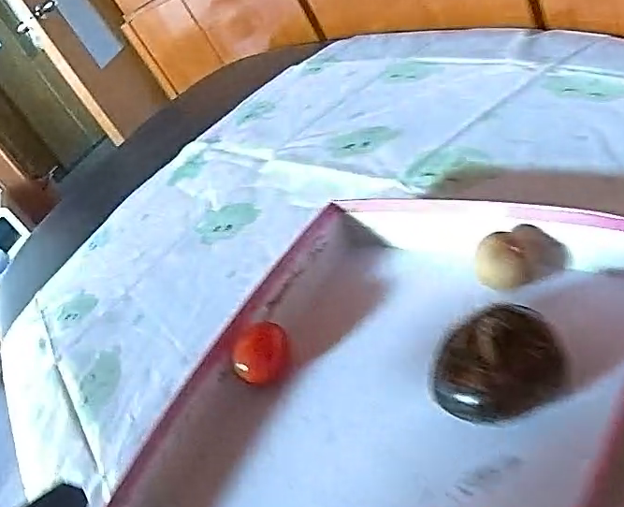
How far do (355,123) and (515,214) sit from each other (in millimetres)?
248

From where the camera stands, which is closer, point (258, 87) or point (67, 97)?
point (258, 87)

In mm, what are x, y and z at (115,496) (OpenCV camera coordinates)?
(-93, 101, 234)

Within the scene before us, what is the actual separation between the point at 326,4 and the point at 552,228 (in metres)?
0.61

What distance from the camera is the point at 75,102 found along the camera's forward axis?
3873 millimetres

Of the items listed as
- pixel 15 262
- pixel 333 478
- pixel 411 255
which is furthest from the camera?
pixel 15 262

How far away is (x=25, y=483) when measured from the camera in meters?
0.35

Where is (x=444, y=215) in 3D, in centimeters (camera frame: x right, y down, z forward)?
(6.1, -1.9, 26.8)

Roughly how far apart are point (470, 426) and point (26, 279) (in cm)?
66.0

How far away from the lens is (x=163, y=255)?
1.543 feet

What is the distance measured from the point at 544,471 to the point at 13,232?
2206 millimetres

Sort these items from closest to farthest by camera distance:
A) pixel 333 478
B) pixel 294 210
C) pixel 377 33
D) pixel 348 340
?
1. pixel 333 478
2. pixel 348 340
3. pixel 294 210
4. pixel 377 33

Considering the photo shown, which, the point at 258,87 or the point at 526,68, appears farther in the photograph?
the point at 258,87

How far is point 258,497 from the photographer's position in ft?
0.74

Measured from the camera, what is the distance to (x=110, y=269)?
51.7 cm

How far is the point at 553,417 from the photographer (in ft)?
0.61

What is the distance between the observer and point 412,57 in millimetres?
534

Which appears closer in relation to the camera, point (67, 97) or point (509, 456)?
point (509, 456)

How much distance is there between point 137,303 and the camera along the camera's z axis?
0.43 metres

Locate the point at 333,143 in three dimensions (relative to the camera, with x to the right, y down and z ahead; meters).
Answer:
(0.014, -0.088, 0.455)

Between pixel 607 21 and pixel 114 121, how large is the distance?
1.91 m

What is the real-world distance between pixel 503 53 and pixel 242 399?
0.35 meters

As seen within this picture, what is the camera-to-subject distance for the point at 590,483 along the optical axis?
0.14 m
